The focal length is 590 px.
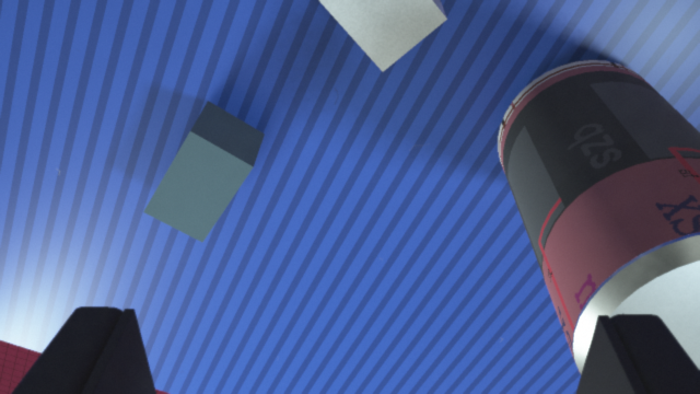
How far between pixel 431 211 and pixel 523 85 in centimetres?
7.1

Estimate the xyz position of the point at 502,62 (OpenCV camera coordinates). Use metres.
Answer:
(0.061, -0.054, 0.239)

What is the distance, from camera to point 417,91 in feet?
0.81

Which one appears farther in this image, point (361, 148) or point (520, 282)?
point (520, 282)

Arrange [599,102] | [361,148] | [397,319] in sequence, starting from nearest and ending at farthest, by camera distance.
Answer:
[599,102], [361,148], [397,319]

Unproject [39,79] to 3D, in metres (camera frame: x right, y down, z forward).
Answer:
(-0.130, -0.049, 0.249)

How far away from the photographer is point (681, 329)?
14.9 centimetres

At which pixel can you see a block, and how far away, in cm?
[206, 172], 23.7 cm

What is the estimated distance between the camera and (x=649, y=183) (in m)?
0.16

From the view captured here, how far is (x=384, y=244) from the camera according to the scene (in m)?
0.29

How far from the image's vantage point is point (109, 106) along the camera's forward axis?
25.5 centimetres

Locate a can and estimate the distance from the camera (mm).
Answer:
(607, 198), 163 mm

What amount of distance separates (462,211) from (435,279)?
43mm

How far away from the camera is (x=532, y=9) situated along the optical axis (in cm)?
22.7

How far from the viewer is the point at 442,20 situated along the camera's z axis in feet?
0.68

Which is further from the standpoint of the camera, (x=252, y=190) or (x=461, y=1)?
(x=252, y=190)

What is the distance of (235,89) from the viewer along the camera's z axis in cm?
24.9

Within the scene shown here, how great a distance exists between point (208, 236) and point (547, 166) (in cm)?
16.8

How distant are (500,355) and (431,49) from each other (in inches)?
7.09
